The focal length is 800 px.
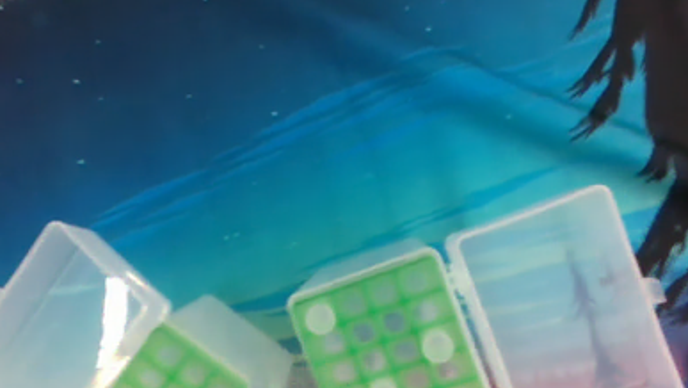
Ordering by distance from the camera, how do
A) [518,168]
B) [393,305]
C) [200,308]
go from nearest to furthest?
[393,305]
[200,308]
[518,168]

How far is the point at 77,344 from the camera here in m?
0.580

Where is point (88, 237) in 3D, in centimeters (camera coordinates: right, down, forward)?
(-18.8, 3.2, 57.6)

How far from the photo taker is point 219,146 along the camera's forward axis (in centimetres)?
57.3

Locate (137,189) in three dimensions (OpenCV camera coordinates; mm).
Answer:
(-151, -3, 577)

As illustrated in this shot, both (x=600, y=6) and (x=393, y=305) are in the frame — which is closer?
(x=393, y=305)

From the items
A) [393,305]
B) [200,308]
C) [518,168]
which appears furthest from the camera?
[518,168]

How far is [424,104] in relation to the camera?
22.21 inches

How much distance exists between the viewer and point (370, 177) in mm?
569

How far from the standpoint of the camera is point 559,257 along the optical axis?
56.5 centimetres

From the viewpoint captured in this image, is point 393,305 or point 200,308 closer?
point 393,305

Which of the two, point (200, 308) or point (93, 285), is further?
point (93, 285)

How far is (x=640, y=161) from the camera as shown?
55.3cm

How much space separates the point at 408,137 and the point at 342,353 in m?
0.184

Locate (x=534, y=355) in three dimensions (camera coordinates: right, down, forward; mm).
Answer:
(130, 111, 569)

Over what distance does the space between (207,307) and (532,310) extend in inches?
8.82

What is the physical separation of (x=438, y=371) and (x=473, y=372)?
0.018m

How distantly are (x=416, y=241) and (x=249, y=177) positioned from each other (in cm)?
12.7

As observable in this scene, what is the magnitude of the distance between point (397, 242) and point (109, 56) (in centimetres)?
24.8

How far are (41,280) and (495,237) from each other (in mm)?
329

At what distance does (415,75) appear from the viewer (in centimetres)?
56.3

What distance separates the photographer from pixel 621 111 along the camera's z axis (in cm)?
55.8

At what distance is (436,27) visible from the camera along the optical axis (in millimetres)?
562
